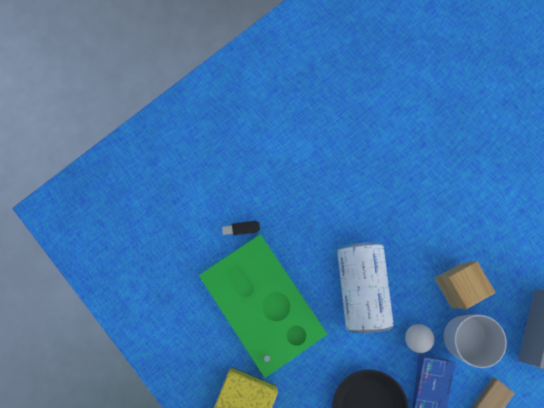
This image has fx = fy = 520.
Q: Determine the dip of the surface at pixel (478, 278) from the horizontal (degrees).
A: 0
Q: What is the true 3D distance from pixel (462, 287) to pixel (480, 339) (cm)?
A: 10
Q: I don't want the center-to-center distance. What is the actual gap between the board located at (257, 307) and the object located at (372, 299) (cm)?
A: 3
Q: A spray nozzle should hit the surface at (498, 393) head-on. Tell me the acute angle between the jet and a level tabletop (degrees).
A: 90
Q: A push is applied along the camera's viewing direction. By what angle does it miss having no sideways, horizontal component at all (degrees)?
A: 10
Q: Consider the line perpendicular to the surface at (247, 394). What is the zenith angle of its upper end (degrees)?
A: 0
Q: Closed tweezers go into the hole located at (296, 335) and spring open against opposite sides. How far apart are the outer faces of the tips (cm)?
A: 3
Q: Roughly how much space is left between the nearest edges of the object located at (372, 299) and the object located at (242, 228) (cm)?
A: 12
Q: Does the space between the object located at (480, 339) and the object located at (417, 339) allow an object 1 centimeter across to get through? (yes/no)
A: Yes.
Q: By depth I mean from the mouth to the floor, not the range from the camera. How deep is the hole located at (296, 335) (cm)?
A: 1
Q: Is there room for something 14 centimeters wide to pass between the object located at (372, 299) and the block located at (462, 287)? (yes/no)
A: No.
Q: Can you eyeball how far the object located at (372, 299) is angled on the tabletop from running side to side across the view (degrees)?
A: 85
